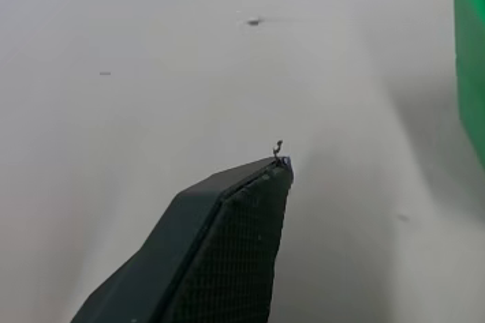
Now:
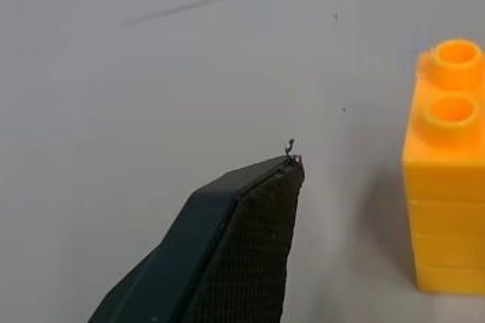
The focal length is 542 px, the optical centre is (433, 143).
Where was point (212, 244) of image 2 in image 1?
on the gripper
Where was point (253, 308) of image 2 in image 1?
on the gripper
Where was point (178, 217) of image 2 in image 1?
on the gripper
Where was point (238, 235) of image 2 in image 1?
on the gripper
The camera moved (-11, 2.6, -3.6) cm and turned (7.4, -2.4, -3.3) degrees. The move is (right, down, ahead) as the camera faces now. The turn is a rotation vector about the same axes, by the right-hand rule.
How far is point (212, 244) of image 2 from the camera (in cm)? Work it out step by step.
Same point in image 1: it moves with the camera, so can't triangulate
Depth by eye ≈ 6.4 cm
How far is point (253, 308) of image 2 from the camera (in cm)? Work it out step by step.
Same point in image 1: it moves with the camera, so can't triangulate
Depth by eye ≈ 7.4 cm
